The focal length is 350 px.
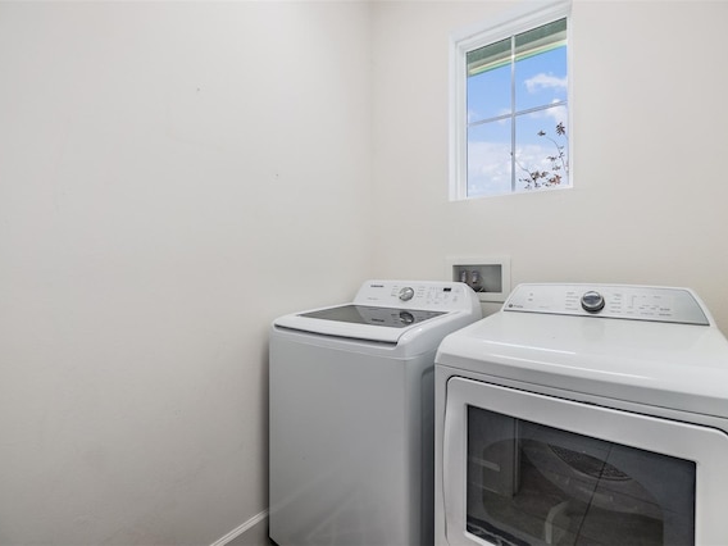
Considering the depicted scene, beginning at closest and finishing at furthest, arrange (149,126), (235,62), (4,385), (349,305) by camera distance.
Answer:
(4,385) → (149,126) → (235,62) → (349,305)

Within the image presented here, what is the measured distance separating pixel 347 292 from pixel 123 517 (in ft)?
3.68

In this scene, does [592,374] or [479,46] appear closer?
[592,374]

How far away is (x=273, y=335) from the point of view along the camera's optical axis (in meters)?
1.30

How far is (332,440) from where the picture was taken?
1.13 metres

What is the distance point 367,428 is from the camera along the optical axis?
1041mm

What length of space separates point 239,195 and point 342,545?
3.98 ft

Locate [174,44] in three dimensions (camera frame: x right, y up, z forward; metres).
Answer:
(-0.58, 0.71, 1.12)

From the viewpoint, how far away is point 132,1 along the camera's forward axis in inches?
40.4

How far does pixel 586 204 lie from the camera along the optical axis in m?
1.31

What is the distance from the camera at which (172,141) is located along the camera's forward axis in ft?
3.65

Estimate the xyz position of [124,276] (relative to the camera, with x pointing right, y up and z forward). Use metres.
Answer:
(-0.67, -0.01, 1.01)

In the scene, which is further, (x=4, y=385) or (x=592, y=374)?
(x=4, y=385)

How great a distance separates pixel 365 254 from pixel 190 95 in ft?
3.43

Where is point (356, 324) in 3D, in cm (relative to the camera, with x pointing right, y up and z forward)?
(-2, -17, 115)

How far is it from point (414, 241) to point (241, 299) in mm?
891

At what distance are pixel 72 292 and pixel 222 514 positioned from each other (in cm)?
89

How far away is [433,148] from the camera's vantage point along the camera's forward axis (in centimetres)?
172

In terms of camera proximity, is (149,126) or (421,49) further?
(421,49)

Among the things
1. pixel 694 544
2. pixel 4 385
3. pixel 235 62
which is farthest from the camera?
pixel 235 62

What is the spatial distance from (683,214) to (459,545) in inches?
49.0

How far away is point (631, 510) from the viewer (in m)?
0.65

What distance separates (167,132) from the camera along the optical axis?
1.10 m
